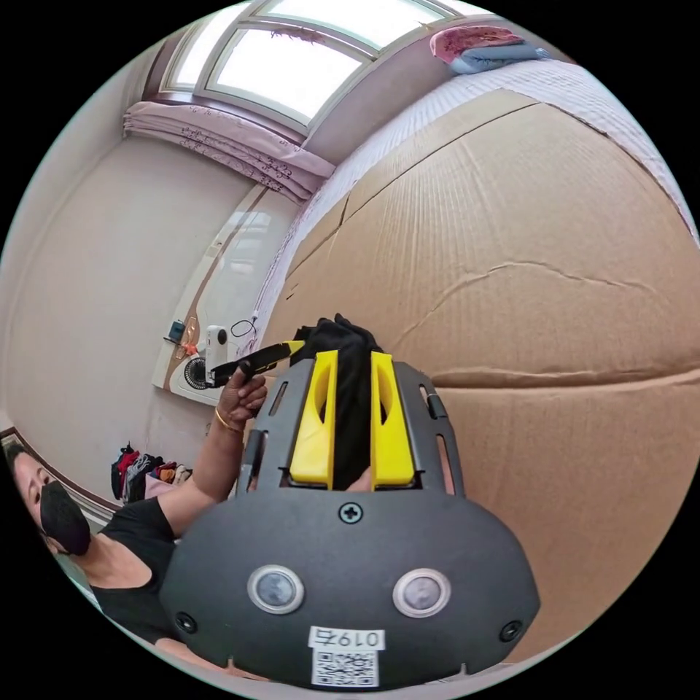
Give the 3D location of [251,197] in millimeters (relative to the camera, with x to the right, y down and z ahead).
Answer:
(-1266, -2032, 1995)

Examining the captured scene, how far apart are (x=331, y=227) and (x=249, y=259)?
1.550 meters

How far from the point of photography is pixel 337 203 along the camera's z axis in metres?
0.973

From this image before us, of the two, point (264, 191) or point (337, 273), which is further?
point (264, 191)

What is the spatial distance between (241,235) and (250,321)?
3.541 ft

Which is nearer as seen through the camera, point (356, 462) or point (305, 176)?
point (356, 462)

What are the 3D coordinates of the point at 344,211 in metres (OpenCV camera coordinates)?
(-0.025, -0.678, 0.829)

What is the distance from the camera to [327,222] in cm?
96.8

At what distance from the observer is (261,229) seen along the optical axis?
2.046 m

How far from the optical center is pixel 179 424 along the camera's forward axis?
1.506 meters

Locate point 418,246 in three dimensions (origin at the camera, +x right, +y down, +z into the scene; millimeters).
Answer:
(125, -196, 328)

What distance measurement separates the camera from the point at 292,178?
196.6 centimetres

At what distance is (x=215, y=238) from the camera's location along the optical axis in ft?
5.918

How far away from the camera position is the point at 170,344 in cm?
149.3

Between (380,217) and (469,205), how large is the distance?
306 millimetres

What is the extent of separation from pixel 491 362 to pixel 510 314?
55mm

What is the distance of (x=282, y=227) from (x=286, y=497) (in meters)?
2.791

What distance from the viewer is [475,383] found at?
0.186 m

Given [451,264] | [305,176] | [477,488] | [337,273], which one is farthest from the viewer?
[305,176]

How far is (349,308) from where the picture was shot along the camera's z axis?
0.453 meters

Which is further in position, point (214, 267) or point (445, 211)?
point (214, 267)

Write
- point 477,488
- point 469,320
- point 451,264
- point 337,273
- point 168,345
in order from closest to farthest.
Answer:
1. point 477,488
2. point 469,320
3. point 451,264
4. point 337,273
5. point 168,345

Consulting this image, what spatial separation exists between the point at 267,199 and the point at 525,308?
303.5cm
